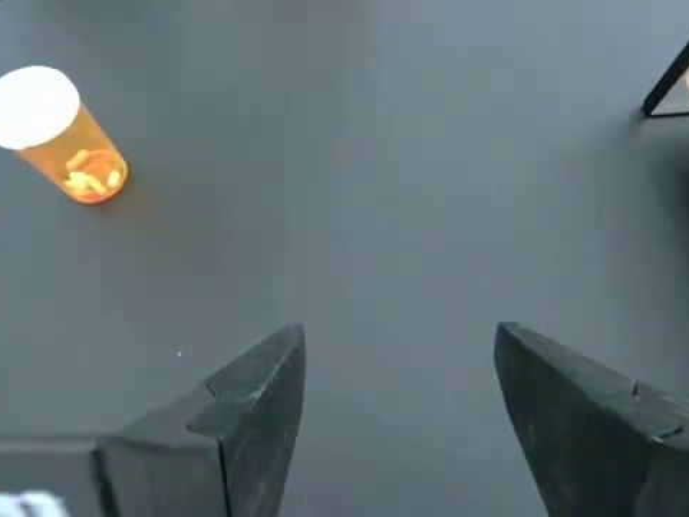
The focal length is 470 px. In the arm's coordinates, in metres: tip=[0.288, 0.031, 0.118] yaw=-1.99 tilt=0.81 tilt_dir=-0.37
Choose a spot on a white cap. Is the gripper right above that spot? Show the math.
White cap: at (29, 102)
Where the gripper would land: (391, 412)
Gap right in the picture ≈ -0.176 m
Gap up in the picture ≈ 0.139 m
Picture right, in the arm's axes = (cos(yaw), sin(yaw)) = (cos(-1.99), sin(-1.99)) = (-0.407, -0.913)
Picture up, in the arm's axes = (-sin(yaw), cos(yaw)) = (0.913, -0.407)
Move = gap right * picture right + gap up * picture up = -0.176 * (-0.407, -0.913) + 0.139 * (0.913, -0.407) = (0.199, 0.104) m
New position = tip + move = (0.288, 0.031) + (0.199, 0.104) = (0.487, 0.135) m
Length of the move = sqrt(0.199^2 + 0.104^2) = 0.225 m
Lined up (within 0.02 m)? 0.225 >= 0.02, so no
